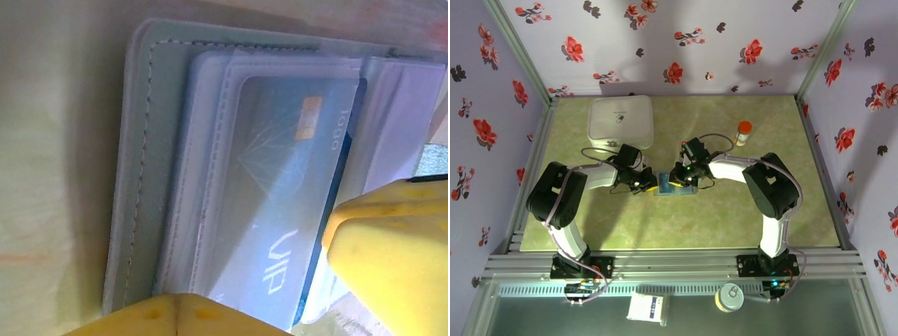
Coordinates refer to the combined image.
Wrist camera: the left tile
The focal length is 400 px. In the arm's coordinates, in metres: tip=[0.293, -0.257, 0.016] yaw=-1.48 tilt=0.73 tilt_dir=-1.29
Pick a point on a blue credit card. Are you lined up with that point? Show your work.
Blue credit card: at (284, 186)
Spot straight below the gripper: (177, 289)
Offset right in the picture ≈ 0.033 m
Offset up in the picture ≈ 0.019 m
Picture right, in the arm's axes = (cos(yaw), sin(yaw)) = (cos(-1.48), sin(-1.48)) = (0.091, -0.996)
Picture up, in the arm's axes = (-sin(yaw), cos(yaw)) = (0.996, 0.091)
Move = offset right × picture right + offset up × picture up = 0.033 × (0.091, -0.996) + 0.019 × (0.996, 0.091) = (0.022, -0.031) m
Goal = tip + move = (0.293, -0.257) + (0.022, -0.031) = (0.315, -0.288) m
Length of the move = √(0.022² + (-0.031)²) = 0.038 m
Lined up (within 0.02 m)? 0.038 ≥ 0.02, so no
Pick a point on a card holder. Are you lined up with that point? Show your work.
Card holder: at (152, 156)
Spot straight below the gripper: (177, 289)
Offset right in the picture ≈ -0.008 m
Offset up in the picture ≈ 0.036 m
Picture right, in the arm's axes = (cos(yaw), sin(yaw)) = (cos(-1.48), sin(-1.48)) = (0.091, -0.996)
Picture up, in the arm's axes = (-sin(yaw), cos(yaw)) = (0.996, 0.091)
Move = offset right × picture right + offset up × picture up = -0.008 × (0.091, -0.996) + 0.036 × (0.996, 0.091) = (0.035, 0.011) m
Goal = tip + move = (0.293, -0.257) + (0.035, 0.011) = (0.328, -0.246) m
Length of the move = √(0.035² + 0.011²) = 0.037 m
Lined up (within 0.02 m)? 0.037 ≥ 0.02, so no
